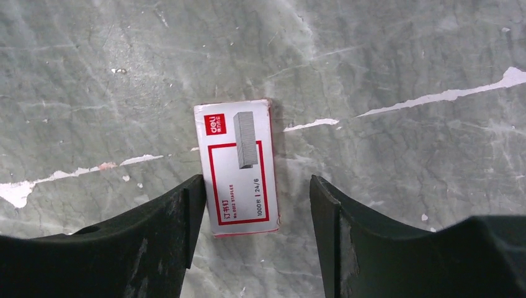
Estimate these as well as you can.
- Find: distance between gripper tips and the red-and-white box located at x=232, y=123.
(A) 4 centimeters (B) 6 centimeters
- (A)
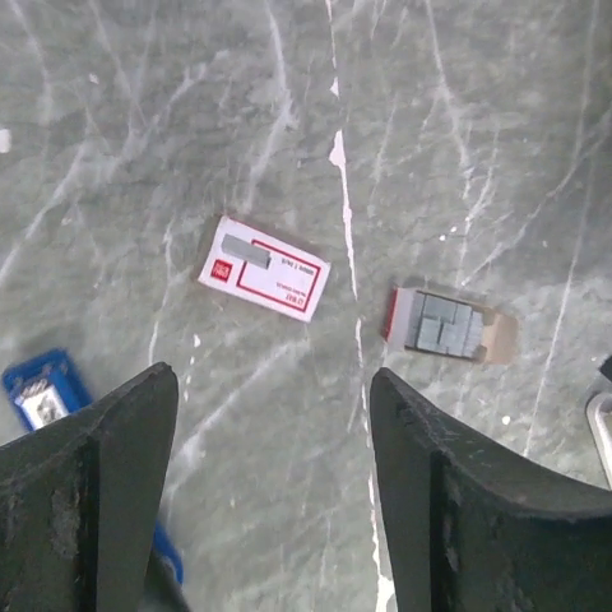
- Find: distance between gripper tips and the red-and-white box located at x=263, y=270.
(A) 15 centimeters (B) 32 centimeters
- (A)
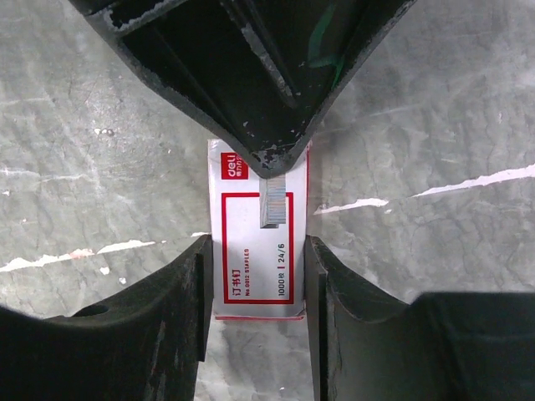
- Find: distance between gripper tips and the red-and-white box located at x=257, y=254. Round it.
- 1 centimeter
